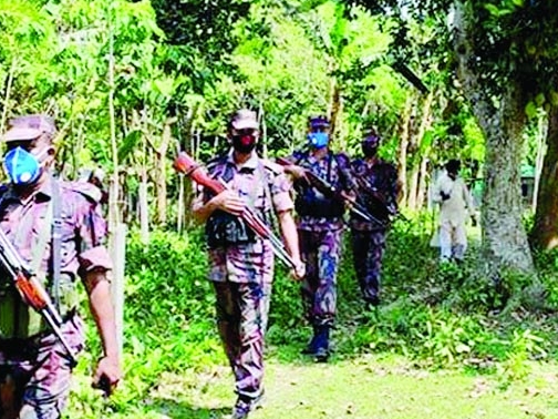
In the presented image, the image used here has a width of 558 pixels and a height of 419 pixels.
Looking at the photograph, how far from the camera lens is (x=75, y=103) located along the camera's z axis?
12049mm

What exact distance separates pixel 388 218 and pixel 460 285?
1096mm

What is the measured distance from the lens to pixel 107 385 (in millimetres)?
3429

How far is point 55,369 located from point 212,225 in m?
2.05

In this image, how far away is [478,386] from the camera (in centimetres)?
643

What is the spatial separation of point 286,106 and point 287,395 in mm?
20730

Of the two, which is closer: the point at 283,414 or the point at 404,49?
the point at 283,414

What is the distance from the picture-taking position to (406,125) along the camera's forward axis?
23.9 meters

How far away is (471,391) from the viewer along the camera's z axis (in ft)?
20.7

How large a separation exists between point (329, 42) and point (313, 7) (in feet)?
29.9

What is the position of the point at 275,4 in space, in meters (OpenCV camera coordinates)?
(-0.05, -2.61, 11.82)

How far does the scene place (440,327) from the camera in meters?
7.52

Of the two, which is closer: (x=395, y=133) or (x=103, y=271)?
(x=103, y=271)

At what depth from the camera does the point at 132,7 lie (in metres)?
8.65

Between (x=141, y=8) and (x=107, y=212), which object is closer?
(x=141, y=8)

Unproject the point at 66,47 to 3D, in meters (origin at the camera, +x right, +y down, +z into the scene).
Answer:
(-2.40, -1.84, 10.38)

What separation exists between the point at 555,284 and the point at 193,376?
554cm

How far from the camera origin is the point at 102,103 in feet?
41.6

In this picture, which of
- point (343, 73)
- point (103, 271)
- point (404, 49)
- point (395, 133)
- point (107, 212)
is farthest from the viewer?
point (395, 133)

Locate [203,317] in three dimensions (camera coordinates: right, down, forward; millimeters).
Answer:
(-681, 969, 8276)

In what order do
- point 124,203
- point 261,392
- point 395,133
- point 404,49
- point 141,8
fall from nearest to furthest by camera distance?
point 261,392
point 141,8
point 404,49
point 124,203
point 395,133

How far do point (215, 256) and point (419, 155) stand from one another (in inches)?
772

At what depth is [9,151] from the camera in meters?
3.39
